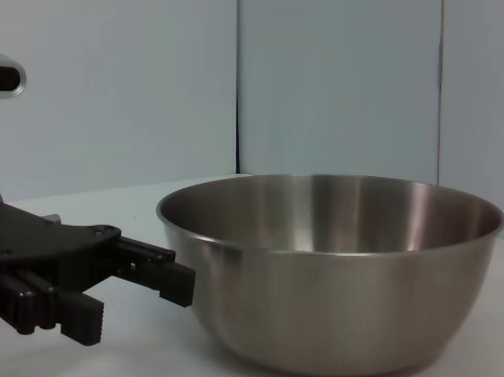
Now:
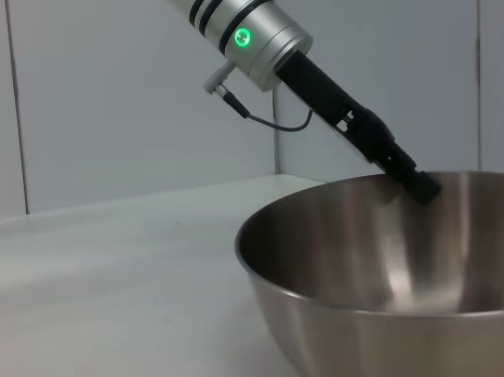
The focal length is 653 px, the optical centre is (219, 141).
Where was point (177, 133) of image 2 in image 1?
[138, 128]
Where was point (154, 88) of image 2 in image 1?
[115, 80]
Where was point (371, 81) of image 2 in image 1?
[335, 83]
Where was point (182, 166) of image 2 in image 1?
[141, 162]
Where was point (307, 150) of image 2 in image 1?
[269, 150]
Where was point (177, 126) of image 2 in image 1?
[138, 121]
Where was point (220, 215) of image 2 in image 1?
hidden
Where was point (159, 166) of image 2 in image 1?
[118, 161]
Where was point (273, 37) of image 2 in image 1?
moved
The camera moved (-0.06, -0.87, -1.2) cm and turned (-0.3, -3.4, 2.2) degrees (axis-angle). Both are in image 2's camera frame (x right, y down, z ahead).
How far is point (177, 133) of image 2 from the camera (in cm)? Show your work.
Same point in image 1: (138, 128)
Lens distortion: small
With the camera's turn undone = (138, 128) rotated by (0.3, 3.4, -2.2) degrees = (177, 127)
Shift in y = 127 - 133 = -6 px, too small to triangulate
Depth ~ 101.7 cm
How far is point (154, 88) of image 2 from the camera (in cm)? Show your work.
Same point in image 1: (115, 80)
Lens distortion: small
With the camera's turn undone = (115, 80) rotated by (0.3, 3.4, -2.2) degrees = (152, 80)
Shift in y = 80 - 88 = -8 px, too small to triangulate
Depth ~ 98.8 cm
